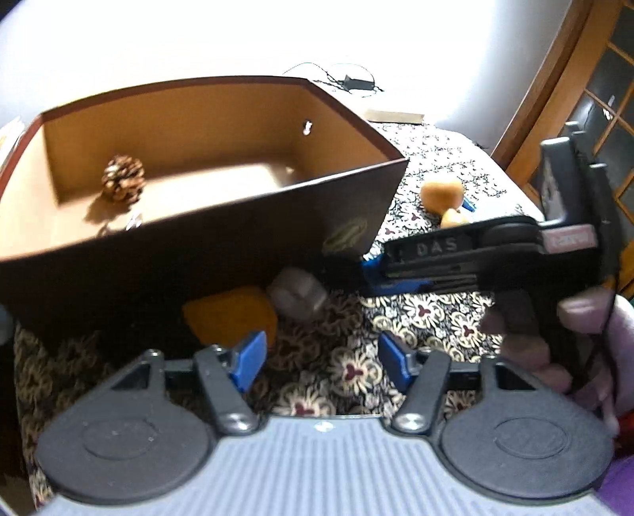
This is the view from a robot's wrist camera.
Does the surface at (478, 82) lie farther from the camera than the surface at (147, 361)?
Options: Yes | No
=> Yes
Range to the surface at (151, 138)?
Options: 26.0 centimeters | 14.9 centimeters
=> 26.0 centimeters
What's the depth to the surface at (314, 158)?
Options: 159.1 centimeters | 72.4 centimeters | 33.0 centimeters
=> 33.0 centimeters
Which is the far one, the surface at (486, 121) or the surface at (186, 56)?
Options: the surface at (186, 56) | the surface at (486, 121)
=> the surface at (486, 121)
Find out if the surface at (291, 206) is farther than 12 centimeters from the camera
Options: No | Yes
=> Yes
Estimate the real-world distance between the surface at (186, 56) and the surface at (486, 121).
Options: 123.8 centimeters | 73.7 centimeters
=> 123.8 centimeters
